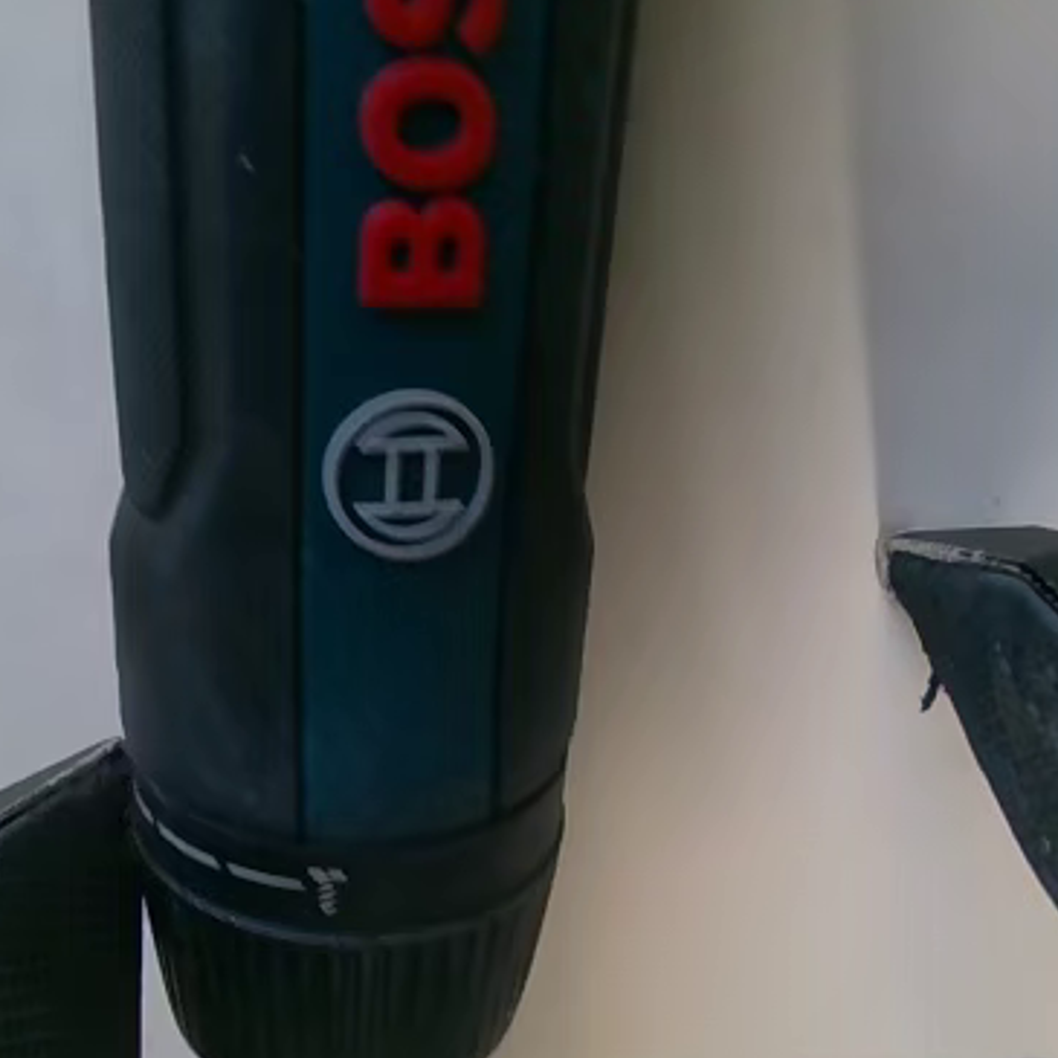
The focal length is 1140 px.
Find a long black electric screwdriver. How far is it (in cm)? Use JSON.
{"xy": [357, 131], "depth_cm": 6.1}
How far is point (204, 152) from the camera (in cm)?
6.3
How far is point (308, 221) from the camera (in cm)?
6.3
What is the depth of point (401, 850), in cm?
8.1
